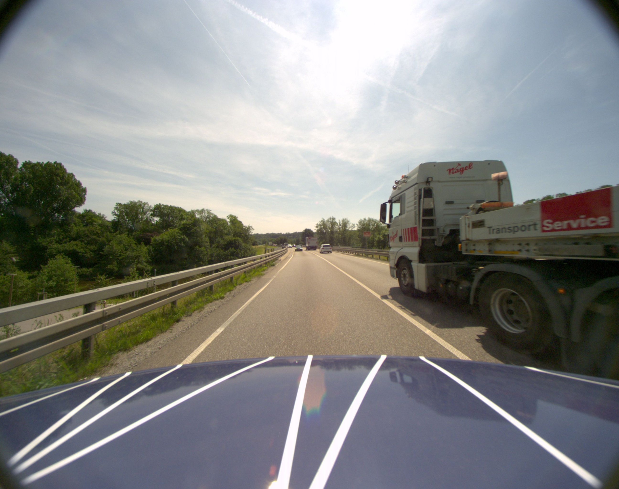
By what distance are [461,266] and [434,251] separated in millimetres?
670

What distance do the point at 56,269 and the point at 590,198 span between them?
149ft

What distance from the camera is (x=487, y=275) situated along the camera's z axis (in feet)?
13.0

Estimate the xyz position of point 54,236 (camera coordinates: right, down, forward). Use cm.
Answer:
(-8412, -339, 7124)

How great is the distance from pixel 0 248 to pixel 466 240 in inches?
3725

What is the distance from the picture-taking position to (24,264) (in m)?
61.4

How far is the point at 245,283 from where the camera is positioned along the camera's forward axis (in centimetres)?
961

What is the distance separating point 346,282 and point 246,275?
17.5 ft

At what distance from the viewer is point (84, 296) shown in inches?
1222

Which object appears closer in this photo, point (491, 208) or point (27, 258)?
point (491, 208)

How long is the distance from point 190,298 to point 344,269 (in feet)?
32.8

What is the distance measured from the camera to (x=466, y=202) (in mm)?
3820

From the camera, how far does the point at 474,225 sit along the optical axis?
152 inches

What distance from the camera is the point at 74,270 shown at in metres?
30.3

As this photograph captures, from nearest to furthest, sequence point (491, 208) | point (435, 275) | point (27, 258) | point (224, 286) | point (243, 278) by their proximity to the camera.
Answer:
point (491, 208) → point (435, 275) → point (224, 286) → point (243, 278) → point (27, 258)

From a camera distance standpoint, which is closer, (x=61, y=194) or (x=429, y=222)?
(x=429, y=222)

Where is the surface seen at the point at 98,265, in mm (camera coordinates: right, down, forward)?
(-67875, 6013, 69427)

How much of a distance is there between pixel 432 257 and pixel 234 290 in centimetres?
679

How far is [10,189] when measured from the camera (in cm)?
6186

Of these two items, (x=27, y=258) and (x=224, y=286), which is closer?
(x=224, y=286)

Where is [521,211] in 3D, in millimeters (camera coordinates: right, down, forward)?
(3842, -650, 3965)

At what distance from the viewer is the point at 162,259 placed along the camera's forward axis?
79431mm

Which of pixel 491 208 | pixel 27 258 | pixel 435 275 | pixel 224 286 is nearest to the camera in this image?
pixel 491 208
